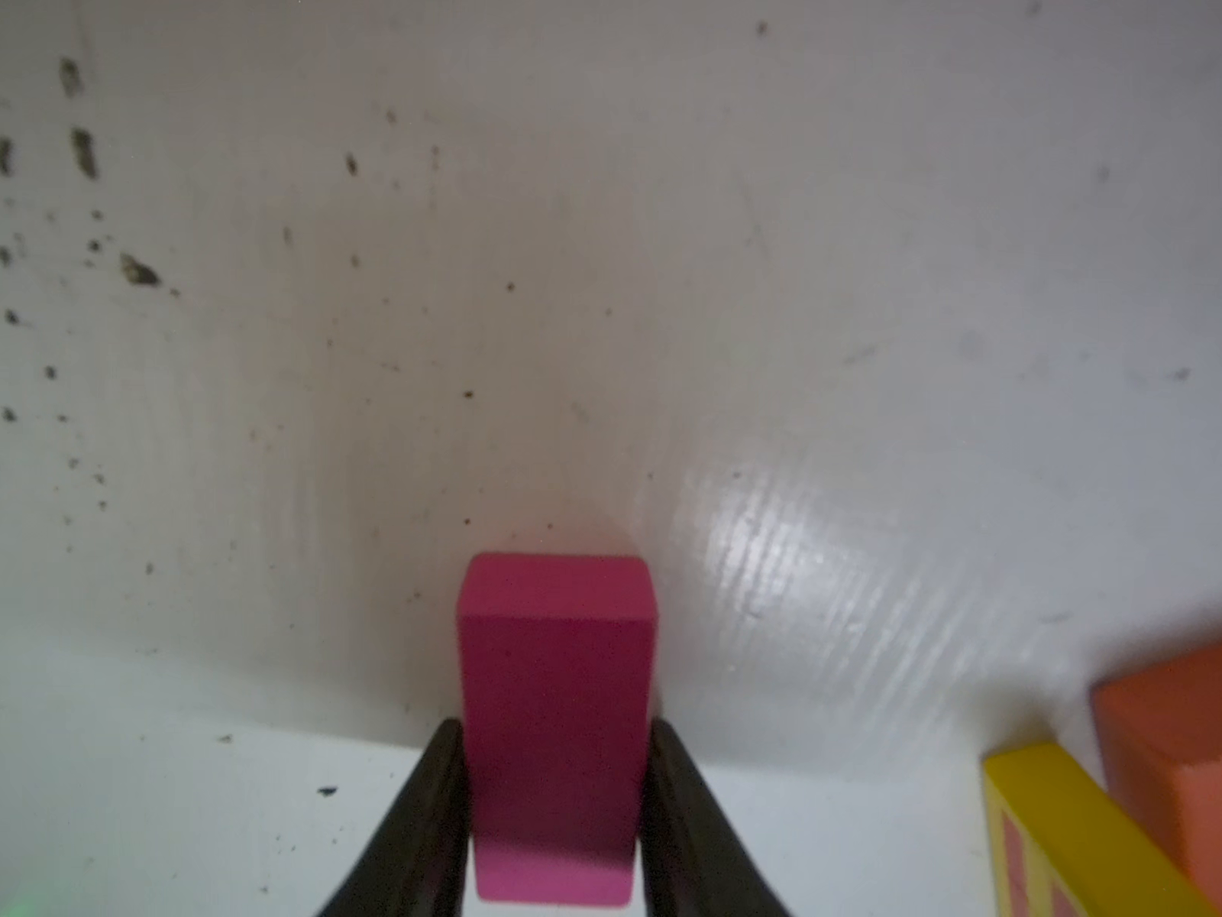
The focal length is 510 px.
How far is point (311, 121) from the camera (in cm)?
6.2
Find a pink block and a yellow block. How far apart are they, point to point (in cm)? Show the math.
Pink block: at (557, 619), depth ~ 6.8 cm
Yellow block: at (1076, 864), depth ~ 7.9 cm
Gap in the image plane ~ 9.0 cm
Depth gap = 7.9 - 6.8 = 1.1 cm
Distance = sqrt(gap in the image plane**2 + depth gap**2) = sqrt(9.0**2 + 1.1**2) = 9.1 cm
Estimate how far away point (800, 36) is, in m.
0.056
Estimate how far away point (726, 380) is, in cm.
7.1
